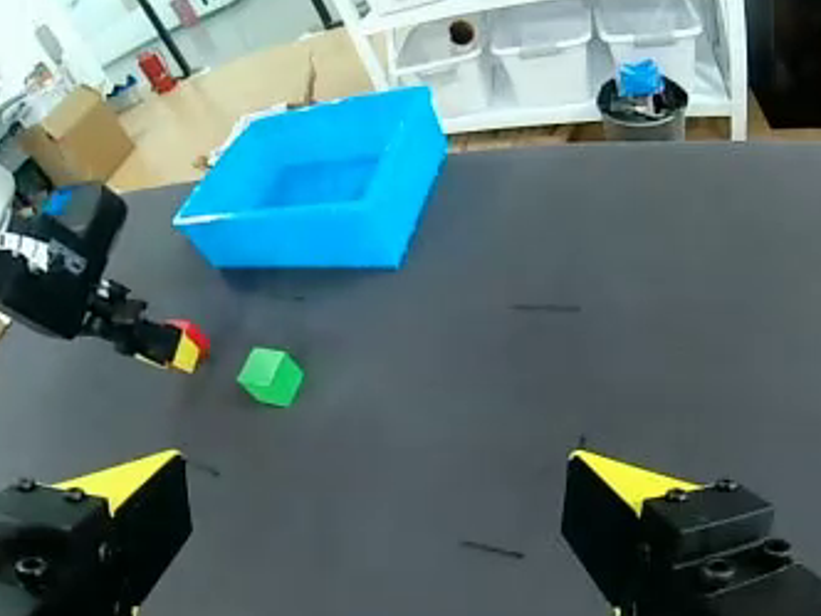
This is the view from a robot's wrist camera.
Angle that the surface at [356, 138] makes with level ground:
85 deg
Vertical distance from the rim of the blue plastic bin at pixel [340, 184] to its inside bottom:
0.069 m
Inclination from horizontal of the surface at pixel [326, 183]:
3 deg
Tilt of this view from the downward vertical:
45 deg
